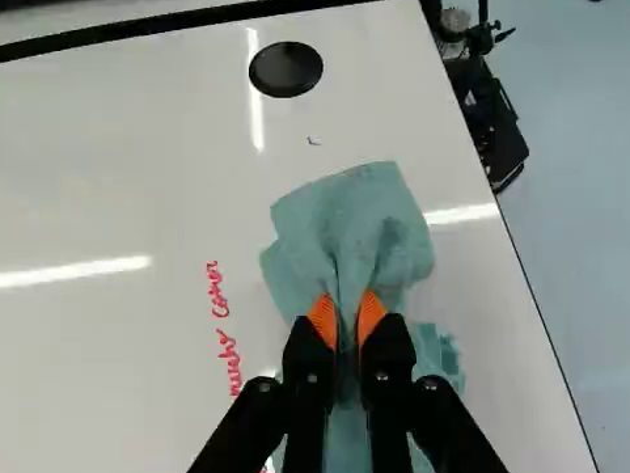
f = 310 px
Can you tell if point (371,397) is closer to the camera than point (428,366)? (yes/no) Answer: yes
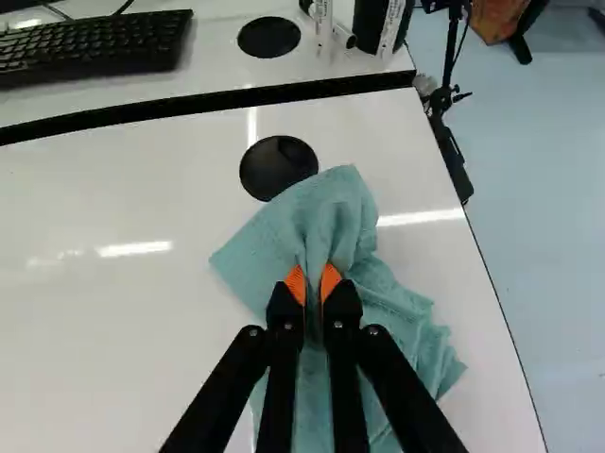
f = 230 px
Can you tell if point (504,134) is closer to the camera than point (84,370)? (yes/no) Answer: no
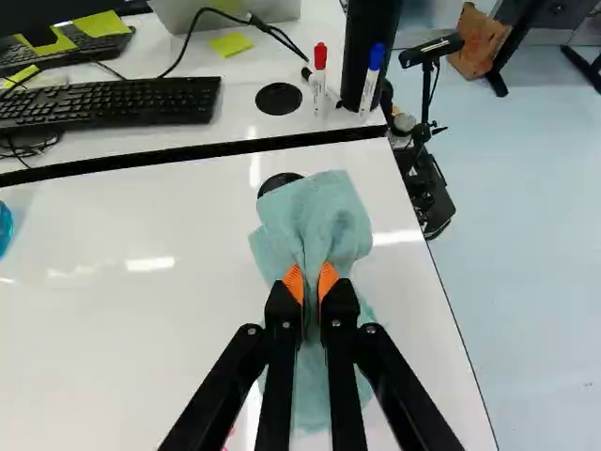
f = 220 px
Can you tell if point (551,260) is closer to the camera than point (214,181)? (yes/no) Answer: no
